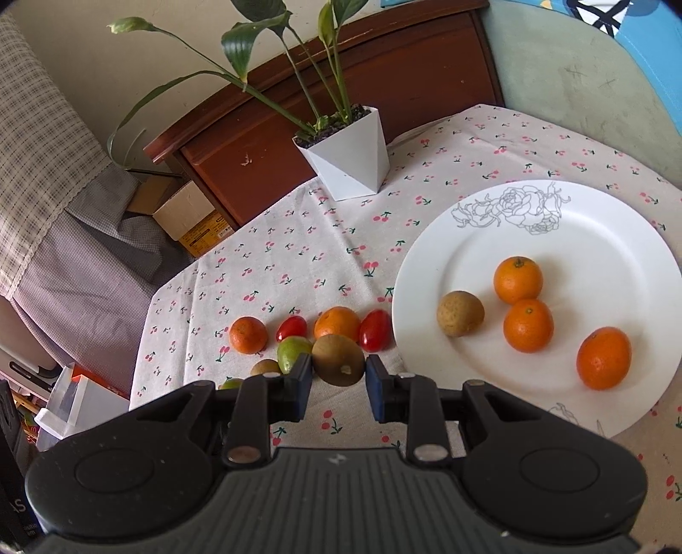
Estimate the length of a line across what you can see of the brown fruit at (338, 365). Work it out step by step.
Real size ≈ 2.3 cm
Edge pixels: (338, 335), (338, 386)
Size in the image = 386 - 335 = 51 px
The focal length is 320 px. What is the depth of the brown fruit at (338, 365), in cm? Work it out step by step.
Distance = focal length · real size / size in the image = 320 · 2.3 / 51 = 14.4 cm
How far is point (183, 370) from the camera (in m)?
0.29
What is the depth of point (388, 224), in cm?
29.5
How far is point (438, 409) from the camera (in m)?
0.07
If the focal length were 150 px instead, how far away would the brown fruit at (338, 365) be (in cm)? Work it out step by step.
Distance = focal length · real size / size in the image = 150 · 2.3 / 51 = 6.8 cm
